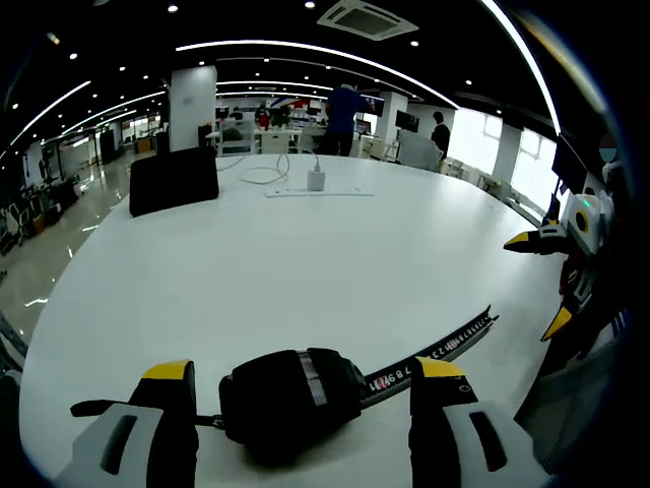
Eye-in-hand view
Query: depth from camera for the point at (276,246)
(in millimetres) Number only.
Result: 315
Query: The point at (348,176) farther than the point at (432,323) by? (in millimetres) Number only.
Result: 463
Query: Is the point at (426,286) nearer the camera than the point at (419,235), or is it the reverse?
Result: point at (426,286)
Query: How far into the scene is the point at (337,299), counting from the camera? (in millimetres) Number only.
Result: 242
Query: What's the depth of the point at (428,123) in this frame? (in millimetres) Number only.
Result: 4929
